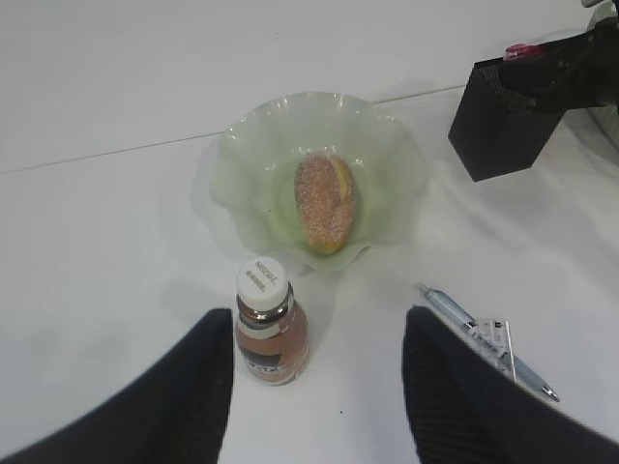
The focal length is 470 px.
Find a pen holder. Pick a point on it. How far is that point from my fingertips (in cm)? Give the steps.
Where the fingertips would meet: at (319, 341), depth ≈ 12.0 cm
Pen holder: at (497, 134), depth ≈ 47.3 cm
Ahead = object depth - fingertip depth = 47.3 - 12.0 = 35.3 cm
Right of the fingertips ≈ 18.2 cm
Down from the fingertips ≈ -11.3 cm
Distance = sqrt(ahead^2 + right^2 + down^2) = sqrt(35.3^2 + 18.2^2 + (-11.3)^2) = 41.3 cm
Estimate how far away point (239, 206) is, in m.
0.48
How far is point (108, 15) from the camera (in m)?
0.70
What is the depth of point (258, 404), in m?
0.41
